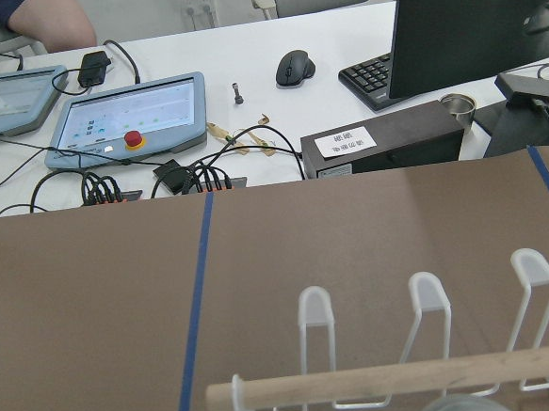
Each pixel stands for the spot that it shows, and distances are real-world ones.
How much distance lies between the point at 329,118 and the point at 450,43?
289 millimetres

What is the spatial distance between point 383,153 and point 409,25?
17.8 centimetres

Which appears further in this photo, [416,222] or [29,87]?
[29,87]

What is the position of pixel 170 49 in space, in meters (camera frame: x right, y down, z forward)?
(-0.252, -0.380, 1.059)

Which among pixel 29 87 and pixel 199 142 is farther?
pixel 29 87

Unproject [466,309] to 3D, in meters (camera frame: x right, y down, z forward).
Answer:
(0.180, 0.098, 0.405)

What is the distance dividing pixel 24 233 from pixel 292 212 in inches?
13.60

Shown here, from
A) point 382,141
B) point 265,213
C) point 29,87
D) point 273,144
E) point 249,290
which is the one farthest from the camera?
point 29,87

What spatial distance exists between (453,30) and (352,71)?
13.38 inches

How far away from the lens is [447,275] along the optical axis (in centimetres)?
43.2

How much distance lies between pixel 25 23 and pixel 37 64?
30.1cm

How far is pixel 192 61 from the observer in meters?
1.002

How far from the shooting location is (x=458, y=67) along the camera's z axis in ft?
1.851

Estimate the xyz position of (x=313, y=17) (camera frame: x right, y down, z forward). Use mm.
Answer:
(95, -464, 1067)

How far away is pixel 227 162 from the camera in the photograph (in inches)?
29.60

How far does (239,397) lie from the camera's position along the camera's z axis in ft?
0.690

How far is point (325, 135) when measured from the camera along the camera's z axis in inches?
25.86

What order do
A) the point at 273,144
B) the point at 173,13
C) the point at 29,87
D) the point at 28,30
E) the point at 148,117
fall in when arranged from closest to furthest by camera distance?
the point at 273,144
the point at 148,117
the point at 29,87
the point at 28,30
the point at 173,13

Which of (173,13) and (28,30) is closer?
(28,30)

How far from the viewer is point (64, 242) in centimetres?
54.3

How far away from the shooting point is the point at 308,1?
5.349ft

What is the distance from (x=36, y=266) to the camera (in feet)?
1.715

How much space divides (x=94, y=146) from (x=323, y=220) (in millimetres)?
497
